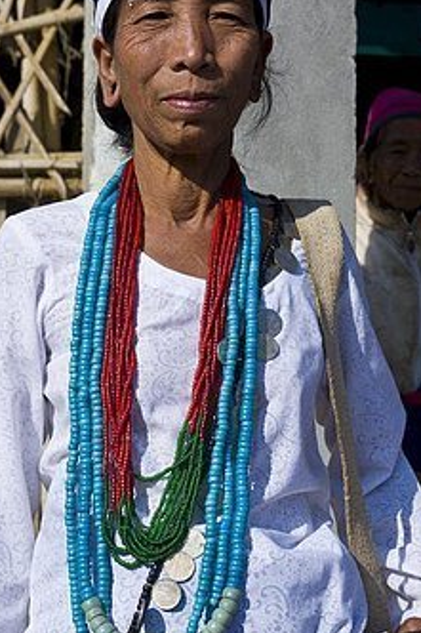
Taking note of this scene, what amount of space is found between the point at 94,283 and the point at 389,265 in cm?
190

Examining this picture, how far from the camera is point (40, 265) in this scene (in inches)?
66.0

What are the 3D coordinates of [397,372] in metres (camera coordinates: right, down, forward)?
(0.48, 0.15, 3.42)

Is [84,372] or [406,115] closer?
[84,372]

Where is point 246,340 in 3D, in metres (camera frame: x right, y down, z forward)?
(0.04, 0.03, 1.64)

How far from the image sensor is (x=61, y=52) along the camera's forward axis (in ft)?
18.0

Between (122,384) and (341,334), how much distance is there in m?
0.35

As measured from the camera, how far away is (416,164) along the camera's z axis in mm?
3409

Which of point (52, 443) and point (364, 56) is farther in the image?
point (364, 56)

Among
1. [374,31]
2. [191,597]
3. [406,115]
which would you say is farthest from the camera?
[374,31]

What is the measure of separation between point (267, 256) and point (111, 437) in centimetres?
34

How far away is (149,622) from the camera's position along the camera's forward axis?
1.56 meters

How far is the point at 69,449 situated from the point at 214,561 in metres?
0.23

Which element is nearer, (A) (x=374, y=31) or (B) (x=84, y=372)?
(B) (x=84, y=372)

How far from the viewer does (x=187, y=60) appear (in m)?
1.64

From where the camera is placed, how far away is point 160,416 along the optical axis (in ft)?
5.34

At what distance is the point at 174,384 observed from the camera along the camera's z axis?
5.35 feet

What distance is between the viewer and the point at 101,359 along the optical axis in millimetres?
1608

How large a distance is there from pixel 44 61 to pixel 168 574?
418 centimetres

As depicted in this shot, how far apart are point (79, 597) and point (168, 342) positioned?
333mm

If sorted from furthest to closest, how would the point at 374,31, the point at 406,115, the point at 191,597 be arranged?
1. the point at 374,31
2. the point at 406,115
3. the point at 191,597

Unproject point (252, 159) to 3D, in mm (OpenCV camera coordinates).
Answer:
(92, -345, 2915)

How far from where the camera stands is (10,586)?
161 centimetres
